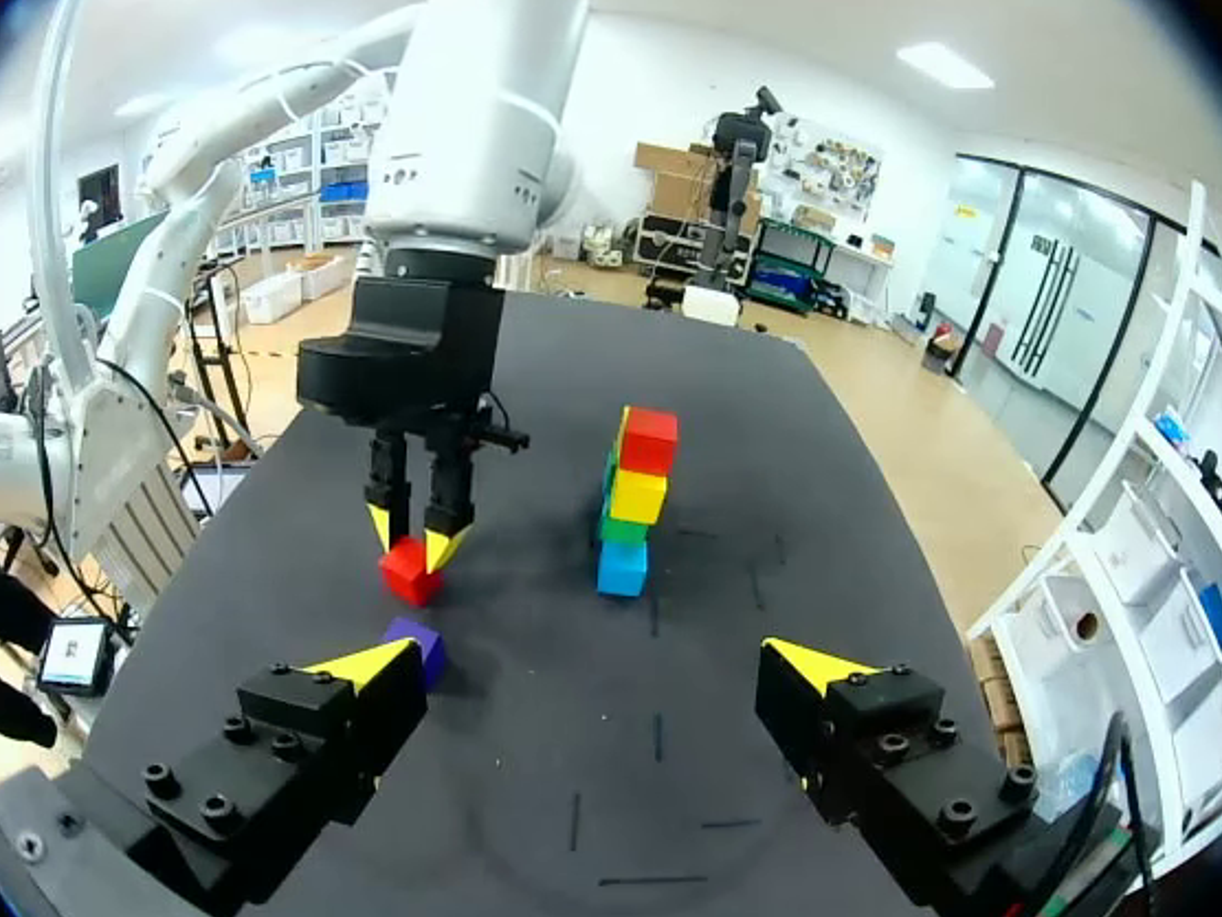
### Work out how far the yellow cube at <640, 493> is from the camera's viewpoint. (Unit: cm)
Close to 28.8 cm.

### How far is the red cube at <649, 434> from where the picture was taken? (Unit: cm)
Roughly 27.3 cm from the viewpoint.

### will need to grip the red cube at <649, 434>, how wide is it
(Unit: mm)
Maybe 31 mm.

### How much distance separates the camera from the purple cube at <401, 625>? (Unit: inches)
It's about 9.5 in away.

